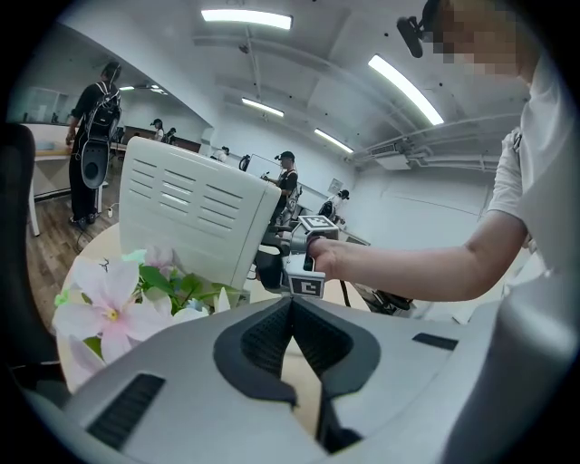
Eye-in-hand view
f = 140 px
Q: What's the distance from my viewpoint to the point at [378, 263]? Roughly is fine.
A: ~19 cm
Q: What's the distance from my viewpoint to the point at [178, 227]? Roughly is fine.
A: ~16 cm
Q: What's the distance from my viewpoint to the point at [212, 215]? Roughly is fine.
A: ~17 cm
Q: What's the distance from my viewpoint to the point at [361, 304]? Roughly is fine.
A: ~50 cm
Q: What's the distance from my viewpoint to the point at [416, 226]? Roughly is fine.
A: ~214 cm
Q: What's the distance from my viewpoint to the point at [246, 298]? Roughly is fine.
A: ~27 cm
